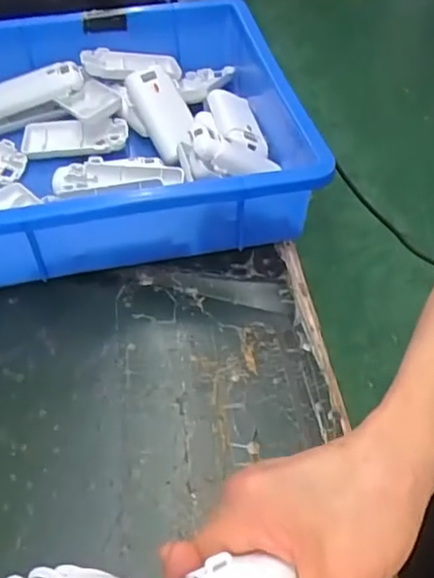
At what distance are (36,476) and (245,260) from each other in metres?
0.212

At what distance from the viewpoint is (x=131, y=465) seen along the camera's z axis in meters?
0.351

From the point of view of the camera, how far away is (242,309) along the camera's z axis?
424 millimetres

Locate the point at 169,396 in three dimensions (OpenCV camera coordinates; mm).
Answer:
(-30, 70, 381)

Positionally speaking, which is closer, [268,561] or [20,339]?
[268,561]

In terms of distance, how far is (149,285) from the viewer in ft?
1.444

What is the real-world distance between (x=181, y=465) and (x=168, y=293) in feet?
0.442

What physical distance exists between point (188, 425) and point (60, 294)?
5.78 inches

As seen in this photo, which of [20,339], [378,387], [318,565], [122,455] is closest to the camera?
[318,565]

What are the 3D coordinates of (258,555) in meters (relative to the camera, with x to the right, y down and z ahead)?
(0.016, 0.103, 0.229)

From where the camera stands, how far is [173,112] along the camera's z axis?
21.03 inches

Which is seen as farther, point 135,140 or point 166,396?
point 135,140

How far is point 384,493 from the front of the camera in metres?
0.221

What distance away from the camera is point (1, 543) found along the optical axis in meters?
0.322

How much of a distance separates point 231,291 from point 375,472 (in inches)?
8.86

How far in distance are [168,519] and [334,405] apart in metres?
0.123

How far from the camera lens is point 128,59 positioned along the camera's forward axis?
1.927ft

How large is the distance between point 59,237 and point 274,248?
0.165 meters

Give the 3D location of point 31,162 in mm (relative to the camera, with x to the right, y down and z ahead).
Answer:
(-169, -115, 531)

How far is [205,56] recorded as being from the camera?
23.82 inches

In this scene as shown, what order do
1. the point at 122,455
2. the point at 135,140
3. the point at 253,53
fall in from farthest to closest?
the point at 253,53
the point at 135,140
the point at 122,455

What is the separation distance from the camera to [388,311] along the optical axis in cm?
145.0

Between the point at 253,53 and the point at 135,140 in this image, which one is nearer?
the point at 135,140
